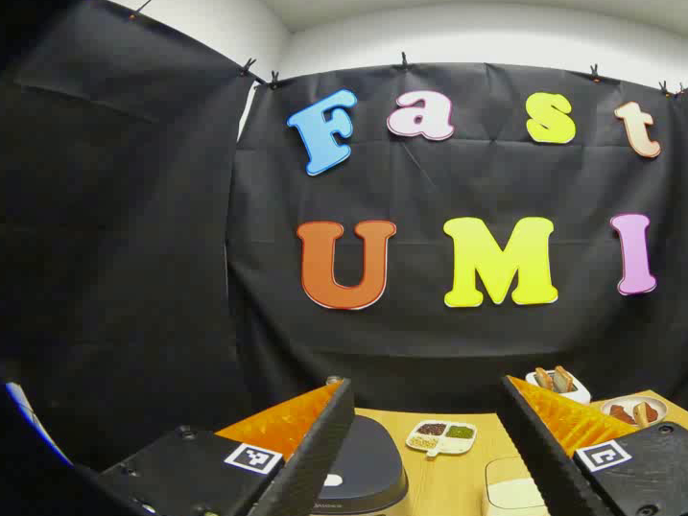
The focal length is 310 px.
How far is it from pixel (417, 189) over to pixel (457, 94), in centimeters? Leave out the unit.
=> 46.1
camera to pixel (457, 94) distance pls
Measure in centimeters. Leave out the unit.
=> 91.0
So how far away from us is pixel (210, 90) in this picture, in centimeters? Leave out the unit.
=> 95.0
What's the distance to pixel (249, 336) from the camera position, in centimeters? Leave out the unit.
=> 103.8
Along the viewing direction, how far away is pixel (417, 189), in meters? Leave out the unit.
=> 0.919
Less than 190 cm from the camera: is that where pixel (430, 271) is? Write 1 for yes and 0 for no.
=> 1
